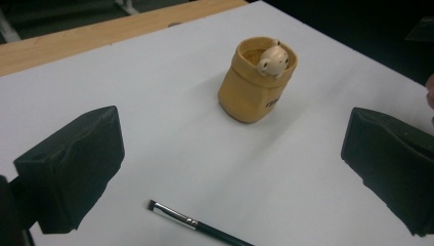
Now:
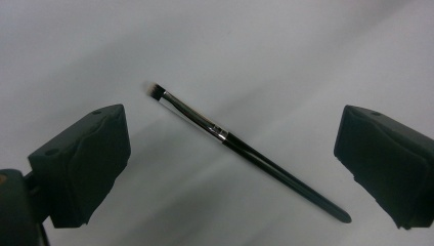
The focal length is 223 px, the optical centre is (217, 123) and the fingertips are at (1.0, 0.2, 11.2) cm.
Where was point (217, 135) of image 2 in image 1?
[191, 223]
